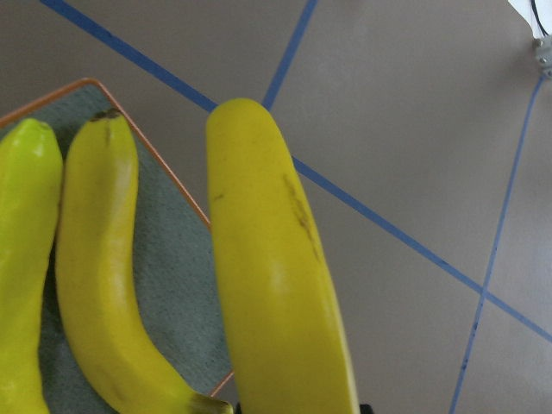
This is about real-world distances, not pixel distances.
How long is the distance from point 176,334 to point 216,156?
0.167m

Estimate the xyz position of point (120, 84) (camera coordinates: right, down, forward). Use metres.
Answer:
(-0.118, -0.094, 0.302)

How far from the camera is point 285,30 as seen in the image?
1.245 ft

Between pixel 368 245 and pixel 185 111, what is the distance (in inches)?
9.45

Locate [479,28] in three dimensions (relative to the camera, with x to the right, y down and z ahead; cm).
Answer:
(28.0, -24.8, 54.7)

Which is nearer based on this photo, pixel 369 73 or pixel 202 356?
pixel 202 356

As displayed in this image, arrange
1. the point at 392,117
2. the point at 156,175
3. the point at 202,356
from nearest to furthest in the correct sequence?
the point at 156,175 < the point at 202,356 < the point at 392,117

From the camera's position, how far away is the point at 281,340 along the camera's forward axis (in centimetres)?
12.0

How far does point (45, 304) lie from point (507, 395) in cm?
63.7

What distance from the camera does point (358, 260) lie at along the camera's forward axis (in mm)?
431

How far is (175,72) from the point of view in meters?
0.325

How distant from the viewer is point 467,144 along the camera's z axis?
533 millimetres

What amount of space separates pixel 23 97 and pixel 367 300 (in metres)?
0.365

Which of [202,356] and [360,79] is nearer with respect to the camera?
[202,356]

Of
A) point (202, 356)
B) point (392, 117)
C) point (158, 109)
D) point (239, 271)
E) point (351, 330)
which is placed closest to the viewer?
point (239, 271)

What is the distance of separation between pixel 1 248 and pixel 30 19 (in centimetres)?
16.6

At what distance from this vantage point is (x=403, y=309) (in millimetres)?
469

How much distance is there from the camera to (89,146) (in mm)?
220

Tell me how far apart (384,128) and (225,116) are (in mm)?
311

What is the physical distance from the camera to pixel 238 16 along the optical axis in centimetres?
35.4

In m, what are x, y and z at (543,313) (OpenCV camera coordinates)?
(0.435, 0.170, 0.647)

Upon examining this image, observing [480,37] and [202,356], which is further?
[480,37]

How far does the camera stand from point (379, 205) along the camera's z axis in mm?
447
